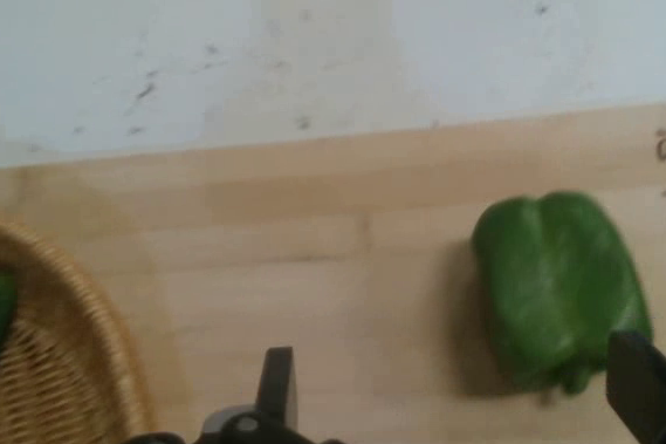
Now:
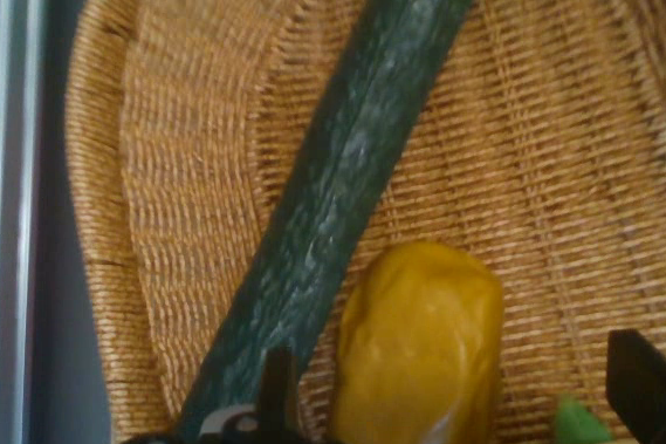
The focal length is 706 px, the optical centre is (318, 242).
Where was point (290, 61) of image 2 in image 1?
out of view
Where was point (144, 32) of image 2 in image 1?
out of view
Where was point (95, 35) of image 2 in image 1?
out of view
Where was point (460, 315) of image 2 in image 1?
out of view
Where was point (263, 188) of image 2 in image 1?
out of view
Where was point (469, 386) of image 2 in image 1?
out of view
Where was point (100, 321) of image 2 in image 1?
out of view
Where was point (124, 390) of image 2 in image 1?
out of view
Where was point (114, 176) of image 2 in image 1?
out of view
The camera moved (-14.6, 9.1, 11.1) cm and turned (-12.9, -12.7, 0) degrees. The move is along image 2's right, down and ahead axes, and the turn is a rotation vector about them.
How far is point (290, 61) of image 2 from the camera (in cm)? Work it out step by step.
In image 1: out of view, so can't triangulate
Depth ~ 31.8 cm
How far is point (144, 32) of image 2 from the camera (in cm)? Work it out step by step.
In image 1: out of view, so can't triangulate
Depth ~ 29.8 cm
